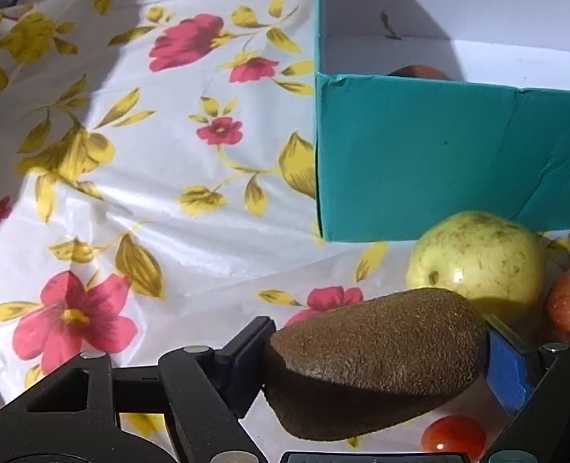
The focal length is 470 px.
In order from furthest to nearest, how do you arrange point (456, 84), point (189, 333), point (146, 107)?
point (146, 107) → point (189, 333) → point (456, 84)

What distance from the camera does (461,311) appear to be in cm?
12.6

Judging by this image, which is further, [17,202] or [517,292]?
[17,202]

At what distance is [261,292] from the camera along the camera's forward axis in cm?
24.3

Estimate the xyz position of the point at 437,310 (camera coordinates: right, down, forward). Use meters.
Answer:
(0.042, 0.022, 0.125)

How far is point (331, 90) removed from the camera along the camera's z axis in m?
0.174

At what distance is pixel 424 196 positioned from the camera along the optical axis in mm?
218

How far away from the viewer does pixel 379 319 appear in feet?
0.412

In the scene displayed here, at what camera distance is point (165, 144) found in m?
0.313

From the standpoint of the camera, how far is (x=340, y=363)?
0.383 feet

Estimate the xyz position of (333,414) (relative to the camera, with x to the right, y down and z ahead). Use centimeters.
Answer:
(1.1, 4.7, 11.5)

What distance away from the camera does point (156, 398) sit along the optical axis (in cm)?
9.1

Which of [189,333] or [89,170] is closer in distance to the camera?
[189,333]

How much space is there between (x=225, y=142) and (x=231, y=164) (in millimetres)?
21

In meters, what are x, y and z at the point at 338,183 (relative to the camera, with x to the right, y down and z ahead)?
(0.024, -0.022, 0.217)

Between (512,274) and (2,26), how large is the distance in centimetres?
47.4

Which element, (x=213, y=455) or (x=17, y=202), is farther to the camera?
(x=17, y=202)

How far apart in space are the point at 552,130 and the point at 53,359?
263mm

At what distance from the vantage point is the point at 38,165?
31.1cm

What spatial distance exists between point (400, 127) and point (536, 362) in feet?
0.379

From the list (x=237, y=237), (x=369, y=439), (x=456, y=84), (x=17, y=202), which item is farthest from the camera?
(x=17, y=202)

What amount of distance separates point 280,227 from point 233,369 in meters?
0.163

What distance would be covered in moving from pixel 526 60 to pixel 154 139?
0.305 meters
